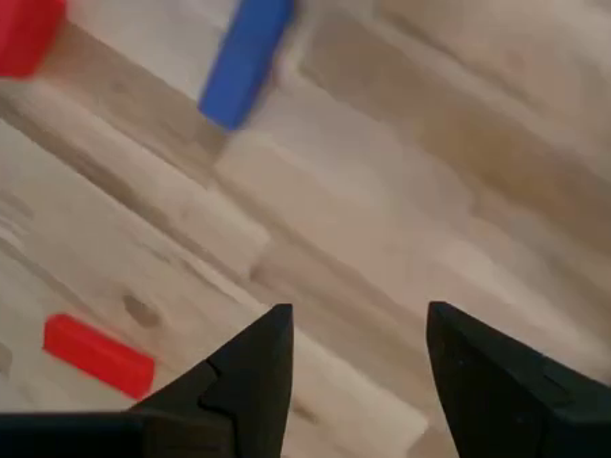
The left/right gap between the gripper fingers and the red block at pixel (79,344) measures 193 mm left.
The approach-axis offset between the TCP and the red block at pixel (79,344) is 180 mm.
